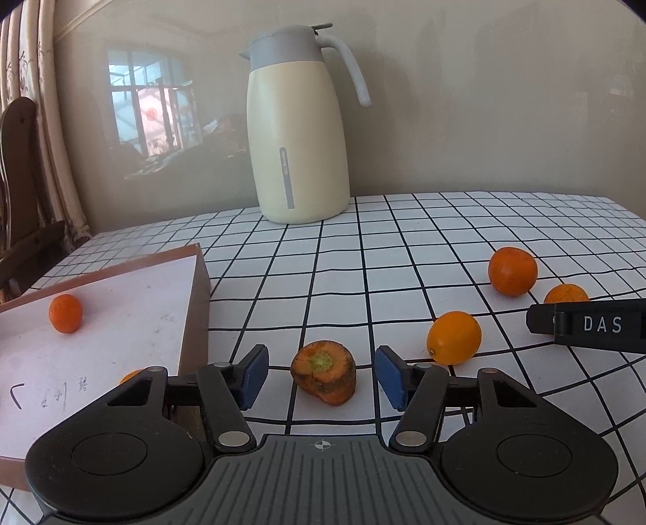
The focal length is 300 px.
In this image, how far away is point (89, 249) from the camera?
0.456 m

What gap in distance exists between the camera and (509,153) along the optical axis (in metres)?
0.436

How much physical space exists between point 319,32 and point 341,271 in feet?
1.320

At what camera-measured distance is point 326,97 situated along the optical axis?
0.335 meters

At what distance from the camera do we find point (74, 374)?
6.96 inches

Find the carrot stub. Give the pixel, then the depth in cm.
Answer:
(324, 378), 14.7 cm

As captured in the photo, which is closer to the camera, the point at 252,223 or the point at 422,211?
the point at 422,211

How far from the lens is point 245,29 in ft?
1.205

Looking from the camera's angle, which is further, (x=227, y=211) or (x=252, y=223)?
(x=227, y=211)

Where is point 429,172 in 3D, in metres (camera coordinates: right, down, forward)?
(0.183, -0.183, 0.475)

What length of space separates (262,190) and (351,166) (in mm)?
174

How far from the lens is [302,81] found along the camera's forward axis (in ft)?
1.018

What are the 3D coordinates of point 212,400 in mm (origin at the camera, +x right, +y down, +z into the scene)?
(-31, 34, 75)

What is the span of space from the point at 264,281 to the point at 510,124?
1.627ft

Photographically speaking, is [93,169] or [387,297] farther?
[93,169]

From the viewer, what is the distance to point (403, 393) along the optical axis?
97mm

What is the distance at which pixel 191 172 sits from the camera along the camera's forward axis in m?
0.504

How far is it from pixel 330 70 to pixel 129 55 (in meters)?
0.410
